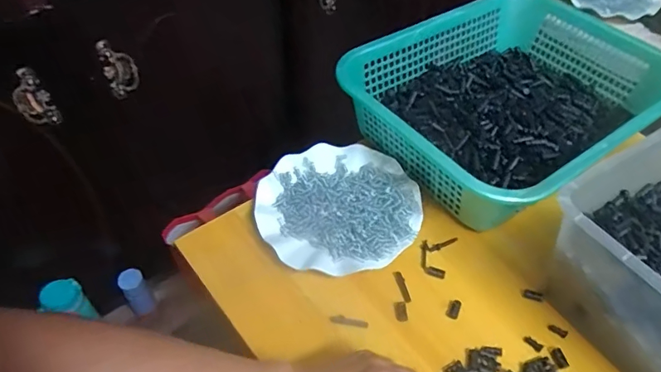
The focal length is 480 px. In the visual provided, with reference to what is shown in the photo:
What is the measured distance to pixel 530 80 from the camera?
0.68 m

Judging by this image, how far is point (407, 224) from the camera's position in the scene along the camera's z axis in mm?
516

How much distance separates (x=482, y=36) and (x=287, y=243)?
455 millimetres

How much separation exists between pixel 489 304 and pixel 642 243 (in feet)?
0.51

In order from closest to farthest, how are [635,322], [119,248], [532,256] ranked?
1. [635,322]
2. [532,256]
3. [119,248]

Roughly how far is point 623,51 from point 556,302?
0.39m

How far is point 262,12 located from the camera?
74.3 cm

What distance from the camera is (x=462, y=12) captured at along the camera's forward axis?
26.66 inches

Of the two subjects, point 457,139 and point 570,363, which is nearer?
point 570,363

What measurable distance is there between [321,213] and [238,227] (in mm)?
94

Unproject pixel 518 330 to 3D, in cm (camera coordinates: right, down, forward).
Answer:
(18.5, 14.2, 45.8)

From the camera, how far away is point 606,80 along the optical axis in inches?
26.60

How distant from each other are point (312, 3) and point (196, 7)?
0.630 feet

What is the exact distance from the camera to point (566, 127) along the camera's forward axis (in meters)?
0.59

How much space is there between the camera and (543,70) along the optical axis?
0.72 meters

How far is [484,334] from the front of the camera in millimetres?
454

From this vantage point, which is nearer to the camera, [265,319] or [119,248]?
[265,319]

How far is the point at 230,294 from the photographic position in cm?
48.5

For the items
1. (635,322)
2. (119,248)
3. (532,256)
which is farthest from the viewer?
(119,248)

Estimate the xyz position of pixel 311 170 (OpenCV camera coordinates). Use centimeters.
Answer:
(-2.3, -1.9, 58.1)

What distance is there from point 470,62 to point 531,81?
0.304ft

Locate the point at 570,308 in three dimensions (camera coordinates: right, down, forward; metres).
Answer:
(0.242, 0.124, 0.470)

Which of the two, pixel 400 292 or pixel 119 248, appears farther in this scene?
pixel 119 248
